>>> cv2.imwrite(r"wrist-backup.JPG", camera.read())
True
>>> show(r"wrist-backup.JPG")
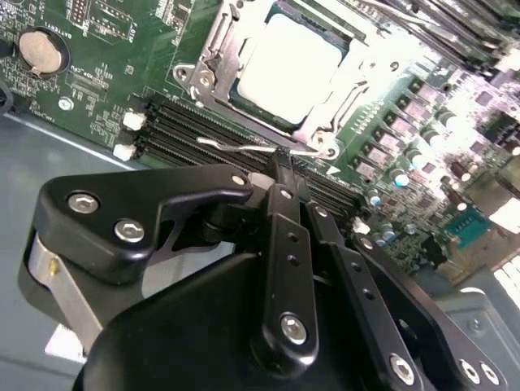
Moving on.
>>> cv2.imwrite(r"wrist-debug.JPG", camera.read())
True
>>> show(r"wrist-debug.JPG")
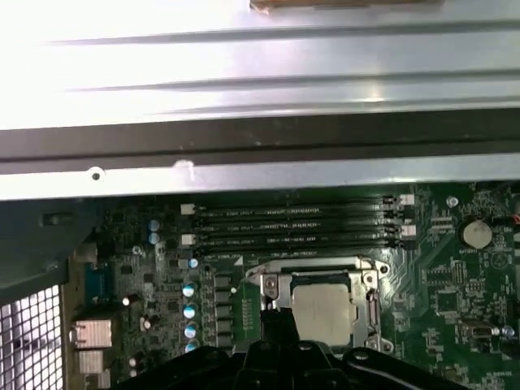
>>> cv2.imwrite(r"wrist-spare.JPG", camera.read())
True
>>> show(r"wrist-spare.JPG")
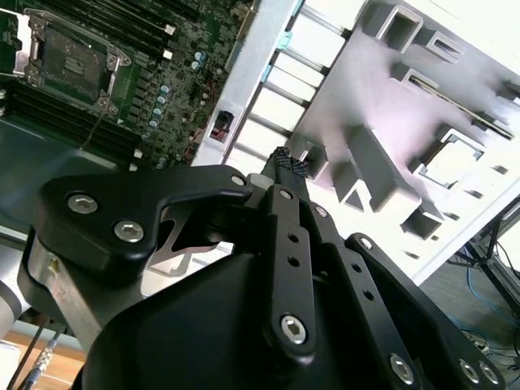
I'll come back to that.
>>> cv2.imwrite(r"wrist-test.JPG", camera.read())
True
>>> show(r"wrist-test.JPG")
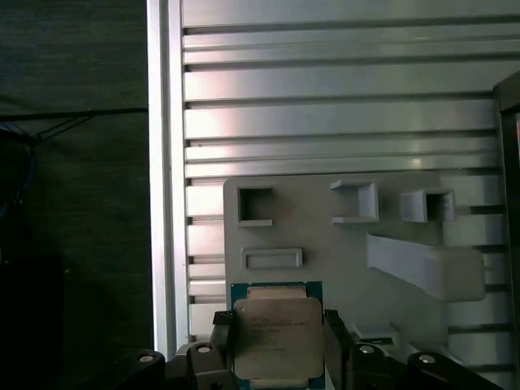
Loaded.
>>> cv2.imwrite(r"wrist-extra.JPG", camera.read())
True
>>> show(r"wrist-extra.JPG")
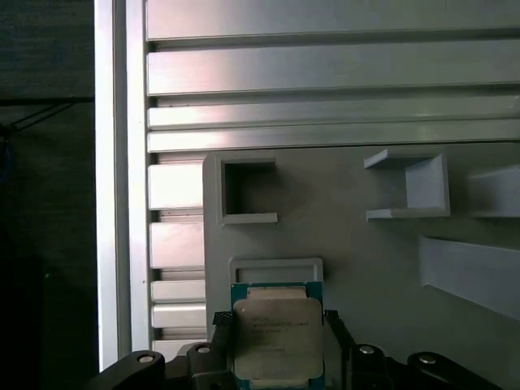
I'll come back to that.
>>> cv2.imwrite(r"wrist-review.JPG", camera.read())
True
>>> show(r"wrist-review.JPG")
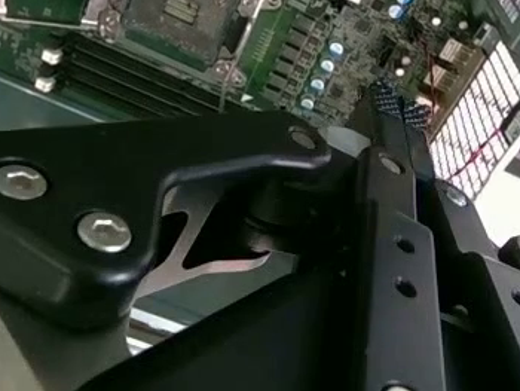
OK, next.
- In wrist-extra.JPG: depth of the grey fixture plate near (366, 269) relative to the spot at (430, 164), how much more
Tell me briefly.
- Around 2.9 centimetres deeper.
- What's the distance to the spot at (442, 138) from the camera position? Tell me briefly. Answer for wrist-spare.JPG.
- I'd estimate 35.1 centimetres.
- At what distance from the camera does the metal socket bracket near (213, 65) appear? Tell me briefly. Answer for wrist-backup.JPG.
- I'd estimate 16.2 centimetres.
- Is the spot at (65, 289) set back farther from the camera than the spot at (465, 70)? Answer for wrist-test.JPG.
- Yes
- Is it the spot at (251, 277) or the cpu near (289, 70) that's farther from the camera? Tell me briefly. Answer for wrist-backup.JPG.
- I'd go with the cpu near (289, 70).
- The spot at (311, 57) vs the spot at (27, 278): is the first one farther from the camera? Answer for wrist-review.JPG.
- Yes
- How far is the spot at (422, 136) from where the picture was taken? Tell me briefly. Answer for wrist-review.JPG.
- 14.6 centimetres.
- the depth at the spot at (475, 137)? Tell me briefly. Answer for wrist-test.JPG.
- 33.1 centimetres from the camera.
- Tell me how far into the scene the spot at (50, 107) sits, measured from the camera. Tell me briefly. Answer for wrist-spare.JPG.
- It's roughly 34.4 centimetres from the lens.
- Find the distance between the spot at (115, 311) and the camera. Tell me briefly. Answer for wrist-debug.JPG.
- It's about 21.6 centimetres away.
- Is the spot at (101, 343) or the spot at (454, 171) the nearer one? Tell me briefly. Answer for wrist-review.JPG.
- The spot at (101, 343) is closer to the camera.
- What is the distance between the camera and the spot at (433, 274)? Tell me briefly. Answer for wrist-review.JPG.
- Somewhere near 8.8 centimetres.
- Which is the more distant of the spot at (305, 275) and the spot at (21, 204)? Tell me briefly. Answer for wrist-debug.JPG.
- Probably the spot at (305, 275).
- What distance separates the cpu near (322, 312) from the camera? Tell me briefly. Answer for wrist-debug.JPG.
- Somewhere near 22.2 centimetres.
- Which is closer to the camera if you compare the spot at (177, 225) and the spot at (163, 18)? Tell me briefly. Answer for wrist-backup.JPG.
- The spot at (177, 225) is in front.
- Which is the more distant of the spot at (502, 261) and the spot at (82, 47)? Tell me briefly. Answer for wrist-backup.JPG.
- That's the spot at (502, 261).
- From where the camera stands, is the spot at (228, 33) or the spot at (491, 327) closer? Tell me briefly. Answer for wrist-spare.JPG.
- The spot at (228, 33) sits closer.
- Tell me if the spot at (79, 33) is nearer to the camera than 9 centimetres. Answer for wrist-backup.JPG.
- No
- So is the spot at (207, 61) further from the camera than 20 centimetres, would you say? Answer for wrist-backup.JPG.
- No
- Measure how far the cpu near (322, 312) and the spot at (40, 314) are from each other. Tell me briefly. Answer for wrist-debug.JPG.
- Looks like 17.2 centimetres.
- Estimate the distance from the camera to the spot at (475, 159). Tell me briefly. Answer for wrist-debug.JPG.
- About 8.2 centimetres from the camera.
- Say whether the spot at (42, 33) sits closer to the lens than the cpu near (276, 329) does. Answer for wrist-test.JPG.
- No
